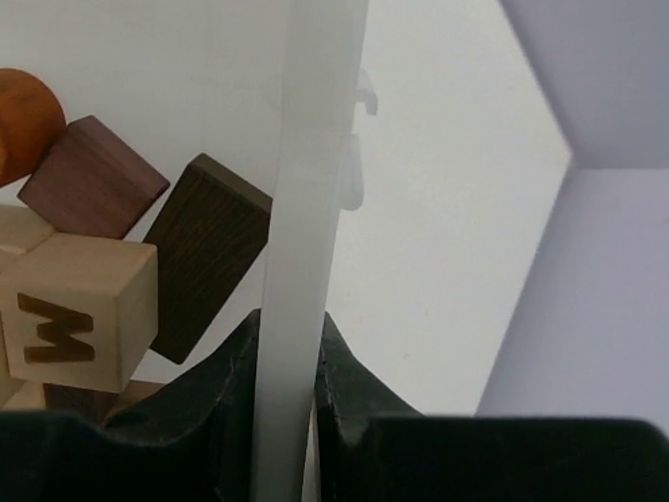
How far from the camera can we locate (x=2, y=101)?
0.13 m

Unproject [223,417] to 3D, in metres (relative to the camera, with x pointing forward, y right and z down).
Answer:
(0.078, -0.017, 0.025)

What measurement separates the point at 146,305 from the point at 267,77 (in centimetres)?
7.6

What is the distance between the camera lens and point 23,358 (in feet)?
0.44

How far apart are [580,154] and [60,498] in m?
0.66

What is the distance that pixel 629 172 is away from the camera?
1.973 ft

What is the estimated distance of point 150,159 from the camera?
16.1 centimetres

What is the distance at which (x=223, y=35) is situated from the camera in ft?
0.49

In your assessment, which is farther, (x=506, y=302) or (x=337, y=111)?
(x=506, y=302)

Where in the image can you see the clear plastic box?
(318, 97)

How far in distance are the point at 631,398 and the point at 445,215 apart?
0.826 ft

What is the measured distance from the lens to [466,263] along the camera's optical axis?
0.48m

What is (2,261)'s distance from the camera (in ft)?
0.47

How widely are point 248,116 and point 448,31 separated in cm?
31.7

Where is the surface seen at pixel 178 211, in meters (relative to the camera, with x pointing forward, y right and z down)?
(0.158, -0.047, -0.012)

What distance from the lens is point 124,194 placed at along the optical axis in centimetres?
15.4

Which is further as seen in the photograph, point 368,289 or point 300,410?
point 368,289

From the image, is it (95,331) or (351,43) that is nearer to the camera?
(351,43)
